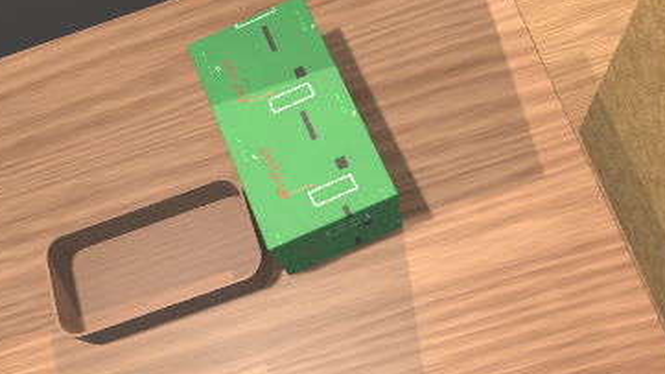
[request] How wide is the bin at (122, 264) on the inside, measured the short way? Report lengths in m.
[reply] ~0.09 metres
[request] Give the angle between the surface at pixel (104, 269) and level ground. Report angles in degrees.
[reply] ~0°
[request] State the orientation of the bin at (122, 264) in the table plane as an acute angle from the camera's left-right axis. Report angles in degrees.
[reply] ~18°
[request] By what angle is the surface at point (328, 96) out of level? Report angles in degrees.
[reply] ~0°
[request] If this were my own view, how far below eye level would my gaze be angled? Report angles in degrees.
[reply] ~71°
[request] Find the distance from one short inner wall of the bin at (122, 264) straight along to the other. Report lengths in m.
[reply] ~0.18 metres
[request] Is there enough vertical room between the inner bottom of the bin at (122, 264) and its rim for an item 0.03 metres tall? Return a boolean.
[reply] True
